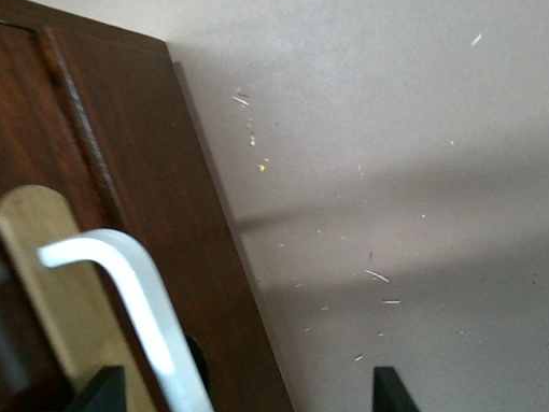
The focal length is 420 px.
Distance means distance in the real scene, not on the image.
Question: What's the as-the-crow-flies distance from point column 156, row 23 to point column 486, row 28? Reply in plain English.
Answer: About 7.7 in apart.

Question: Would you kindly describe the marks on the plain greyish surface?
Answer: It is dotted with small, scattered pale specks and thin streaks, along with a few darker spots.

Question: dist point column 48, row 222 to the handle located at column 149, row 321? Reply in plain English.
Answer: That's roughly 2.0 in.

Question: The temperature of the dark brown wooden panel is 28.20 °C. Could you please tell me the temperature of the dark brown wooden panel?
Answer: The dark brown wooden panel's temperature is 28.20 °C.

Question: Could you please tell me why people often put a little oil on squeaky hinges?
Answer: Oil reduces the friction between the moving parts, which helps to stop the squeaking.

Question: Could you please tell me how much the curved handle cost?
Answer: I'm sorry, but the price of the handle can't be told from a photo.

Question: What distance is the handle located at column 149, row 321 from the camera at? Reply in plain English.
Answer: Its depth is about 5.3 in.

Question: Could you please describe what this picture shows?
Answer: It shows a tilted view of dark brown wood with a pale, curved handle on a tan plate, next to a greyish surface with scattered specks, and dark gripper tips at the bottom edge.

